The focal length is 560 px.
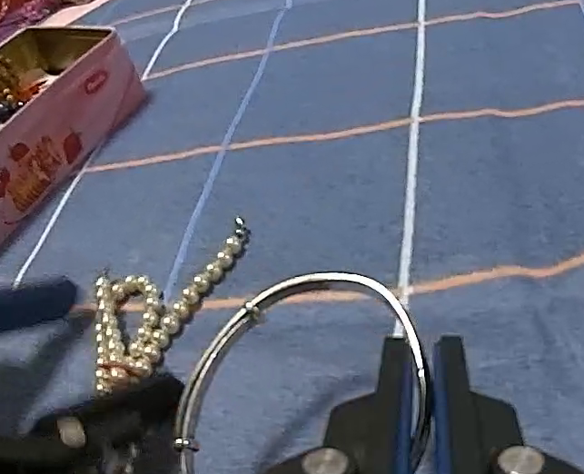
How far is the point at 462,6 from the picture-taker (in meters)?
0.291

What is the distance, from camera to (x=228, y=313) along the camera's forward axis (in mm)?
198

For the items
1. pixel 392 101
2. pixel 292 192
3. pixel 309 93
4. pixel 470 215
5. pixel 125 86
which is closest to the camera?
pixel 470 215

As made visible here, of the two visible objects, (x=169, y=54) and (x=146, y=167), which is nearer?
(x=146, y=167)

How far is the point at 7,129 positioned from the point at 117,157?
0.214 ft

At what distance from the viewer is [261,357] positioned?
0.181 meters

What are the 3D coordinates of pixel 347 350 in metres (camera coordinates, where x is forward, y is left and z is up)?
(0.171, -0.017, -0.036)

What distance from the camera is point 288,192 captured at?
23.1 cm

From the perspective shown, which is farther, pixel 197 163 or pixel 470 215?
pixel 197 163

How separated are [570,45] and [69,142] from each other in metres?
0.274

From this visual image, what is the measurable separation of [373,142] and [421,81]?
4.7cm

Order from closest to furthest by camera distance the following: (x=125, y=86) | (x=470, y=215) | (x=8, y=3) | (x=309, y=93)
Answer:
(x=470, y=215), (x=309, y=93), (x=125, y=86), (x=8, y=3)

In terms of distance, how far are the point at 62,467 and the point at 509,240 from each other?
15.4 cm

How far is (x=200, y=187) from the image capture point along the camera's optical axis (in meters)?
0.254

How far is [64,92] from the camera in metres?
0.288

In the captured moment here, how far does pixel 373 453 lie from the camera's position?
8.6cm

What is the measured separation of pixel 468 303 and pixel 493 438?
0.086 metres

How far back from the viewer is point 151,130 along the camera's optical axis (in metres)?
0.305

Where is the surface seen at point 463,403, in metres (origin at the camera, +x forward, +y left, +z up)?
(0.093, -0.030, -0.030)

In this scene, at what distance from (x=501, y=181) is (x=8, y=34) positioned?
1.151m

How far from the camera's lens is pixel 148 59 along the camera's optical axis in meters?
0.369

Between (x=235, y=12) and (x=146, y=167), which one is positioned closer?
(x=146, y=167)

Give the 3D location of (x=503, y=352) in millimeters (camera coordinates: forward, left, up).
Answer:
(149, -59, -34)
